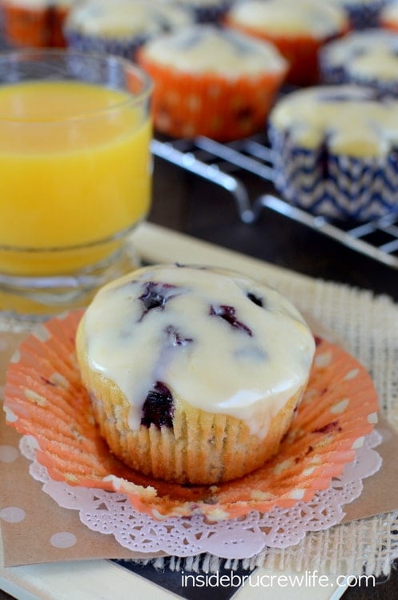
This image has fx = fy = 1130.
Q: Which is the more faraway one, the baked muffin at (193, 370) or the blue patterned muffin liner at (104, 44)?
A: the blue patterned muffin liner
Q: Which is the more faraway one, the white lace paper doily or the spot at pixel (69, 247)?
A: the spot at pixel (69, 247)
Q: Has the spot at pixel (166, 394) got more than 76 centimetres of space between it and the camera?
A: no
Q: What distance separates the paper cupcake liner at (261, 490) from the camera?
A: about 33.6 centimetres
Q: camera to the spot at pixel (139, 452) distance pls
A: about 34.2 centimetres
